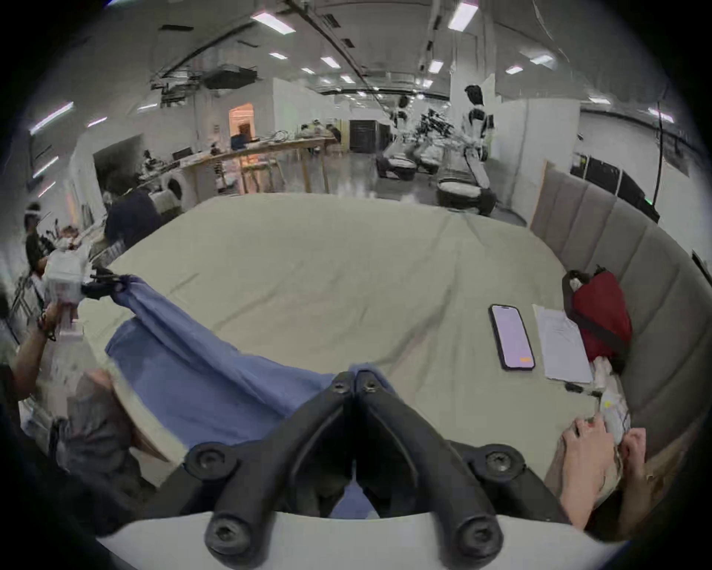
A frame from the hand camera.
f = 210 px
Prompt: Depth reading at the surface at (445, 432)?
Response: Approximately 0.23 m

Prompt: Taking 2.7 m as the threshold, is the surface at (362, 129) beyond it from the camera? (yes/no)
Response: Yes

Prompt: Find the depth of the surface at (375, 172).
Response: Approximately 3.68 m

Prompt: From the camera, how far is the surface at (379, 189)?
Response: Approximately 2.90 m

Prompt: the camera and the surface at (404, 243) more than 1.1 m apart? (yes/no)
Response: No

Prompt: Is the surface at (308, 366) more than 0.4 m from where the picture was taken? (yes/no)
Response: No

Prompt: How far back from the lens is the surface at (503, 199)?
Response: Approximately 2.58 m

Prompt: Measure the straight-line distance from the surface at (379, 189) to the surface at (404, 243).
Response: Approximately 2.63 m

